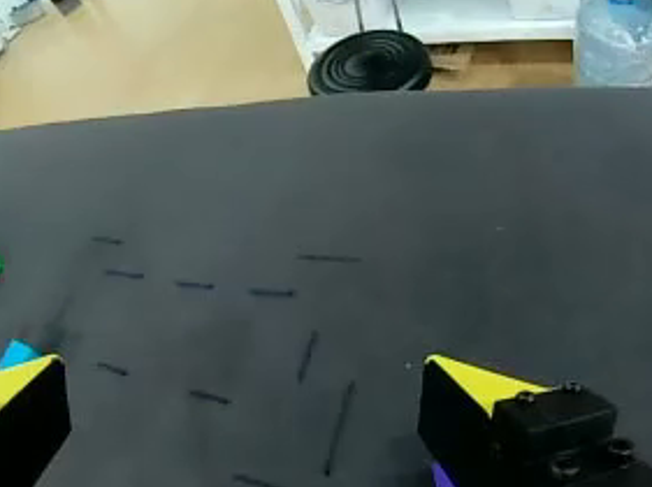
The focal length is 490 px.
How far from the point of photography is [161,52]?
2419 millimetres

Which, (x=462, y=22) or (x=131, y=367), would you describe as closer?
(x=131, y=367)

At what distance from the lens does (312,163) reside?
0.41 metres

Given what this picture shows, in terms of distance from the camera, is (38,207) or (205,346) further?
(38,207)

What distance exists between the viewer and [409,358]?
11.28 inches

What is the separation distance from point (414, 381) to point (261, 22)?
2.35 m

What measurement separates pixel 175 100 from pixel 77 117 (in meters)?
0.67

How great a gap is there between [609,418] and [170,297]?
340mm

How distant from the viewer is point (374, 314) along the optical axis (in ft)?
1.02

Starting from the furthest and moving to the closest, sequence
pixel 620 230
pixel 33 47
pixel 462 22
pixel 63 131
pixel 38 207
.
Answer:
pixel 33 47 → pixel 462 22 → pixel 63 131 → pixel 38 207 → pixel 620 230

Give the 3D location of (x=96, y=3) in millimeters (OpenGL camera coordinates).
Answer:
(-1947, 2061, -3522)

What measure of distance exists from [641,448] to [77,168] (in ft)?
1.96

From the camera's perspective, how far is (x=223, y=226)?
398 millimetres

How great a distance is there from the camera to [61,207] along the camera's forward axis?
48.6 centimetres

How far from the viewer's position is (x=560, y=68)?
4.656 ft

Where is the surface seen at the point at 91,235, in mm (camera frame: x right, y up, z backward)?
(-228, 5, -443)

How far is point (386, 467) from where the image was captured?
25.1 centimetres

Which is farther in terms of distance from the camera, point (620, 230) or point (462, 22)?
point (462, 22)

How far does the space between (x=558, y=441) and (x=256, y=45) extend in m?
2.30

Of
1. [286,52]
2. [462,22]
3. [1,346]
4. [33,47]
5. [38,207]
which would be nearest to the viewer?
[1,346]

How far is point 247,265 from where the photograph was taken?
1.202 ft

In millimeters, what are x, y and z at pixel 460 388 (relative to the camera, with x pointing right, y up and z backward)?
(28, -30, -95)

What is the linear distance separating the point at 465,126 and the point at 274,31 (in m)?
2.02
